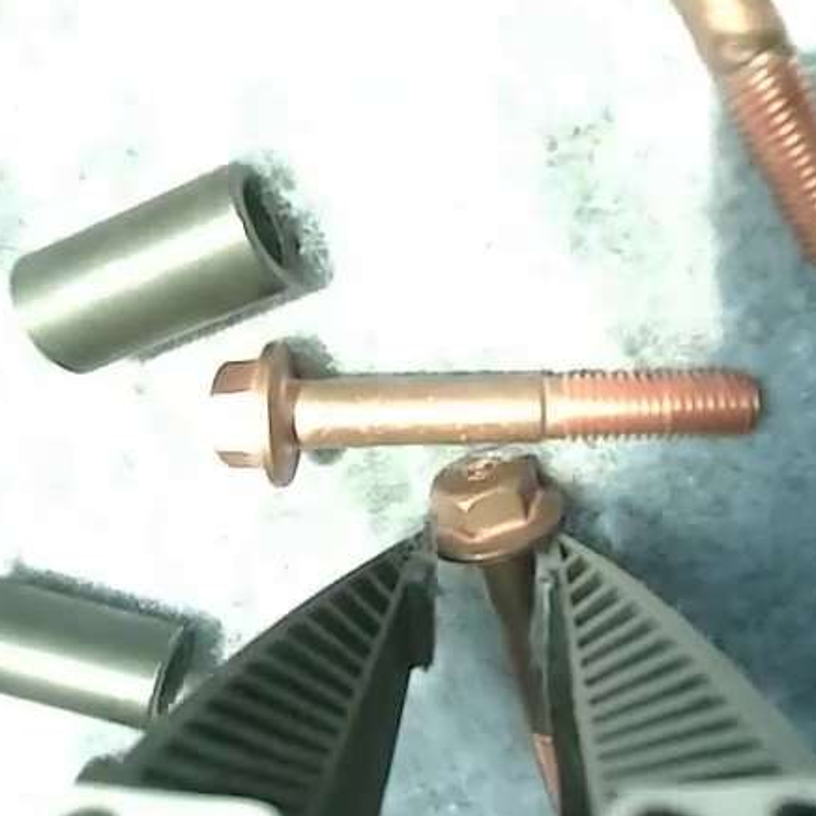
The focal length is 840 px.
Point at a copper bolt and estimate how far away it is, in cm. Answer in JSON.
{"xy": [270, 414], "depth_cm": 11.1}
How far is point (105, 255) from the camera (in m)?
0.106
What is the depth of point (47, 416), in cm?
13.0
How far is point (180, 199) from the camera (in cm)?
10.5
